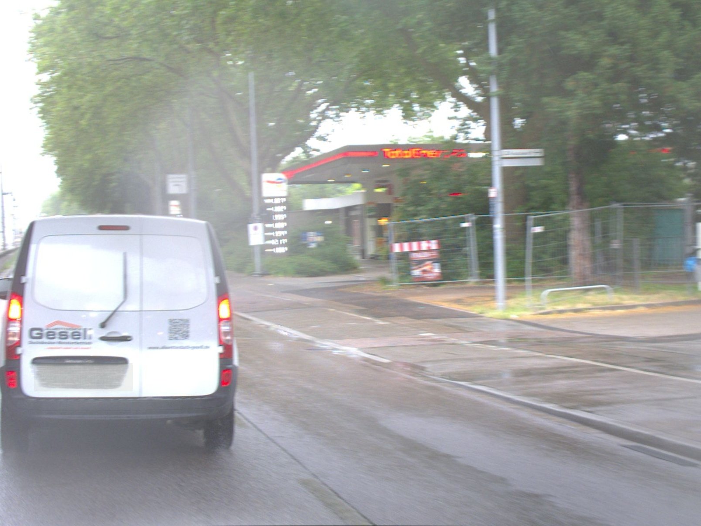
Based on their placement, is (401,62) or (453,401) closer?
(453,401)

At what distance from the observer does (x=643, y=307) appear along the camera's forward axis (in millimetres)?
30692

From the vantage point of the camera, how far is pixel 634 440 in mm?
12398

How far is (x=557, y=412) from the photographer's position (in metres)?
14.3

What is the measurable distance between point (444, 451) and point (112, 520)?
3.80 m

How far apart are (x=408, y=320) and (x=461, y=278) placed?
42.3 feet

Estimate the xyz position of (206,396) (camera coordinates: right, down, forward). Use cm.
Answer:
(-100, 92, 1041)

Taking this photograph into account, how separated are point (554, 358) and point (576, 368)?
1.73 m

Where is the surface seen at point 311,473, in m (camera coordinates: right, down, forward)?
(-0.27, 1.46, 10.54)

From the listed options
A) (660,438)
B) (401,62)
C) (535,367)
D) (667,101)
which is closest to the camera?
(660,438)

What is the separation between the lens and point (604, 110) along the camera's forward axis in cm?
2933

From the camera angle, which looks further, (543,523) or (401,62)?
(401,62)

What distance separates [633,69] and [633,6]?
1.23 meters

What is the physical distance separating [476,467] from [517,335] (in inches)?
615

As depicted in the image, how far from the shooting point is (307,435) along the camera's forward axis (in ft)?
41.7

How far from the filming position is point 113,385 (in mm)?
10284

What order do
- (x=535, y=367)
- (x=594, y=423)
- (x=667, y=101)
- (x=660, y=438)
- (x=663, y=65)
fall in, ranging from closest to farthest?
1. (x=660, y=438)
2. (x=594, y=423)
3. (x=535, y=367)
4. (x=663, y=65)
5. (x=667, y=101)

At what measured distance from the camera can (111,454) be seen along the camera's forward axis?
10.8 meters

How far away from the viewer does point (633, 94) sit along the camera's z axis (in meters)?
29.2

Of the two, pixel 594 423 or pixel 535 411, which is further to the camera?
pixel 535 411

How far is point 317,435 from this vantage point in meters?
12.7

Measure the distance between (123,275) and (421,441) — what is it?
125 inches

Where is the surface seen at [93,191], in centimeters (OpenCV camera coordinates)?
(-177, -49, 1031)
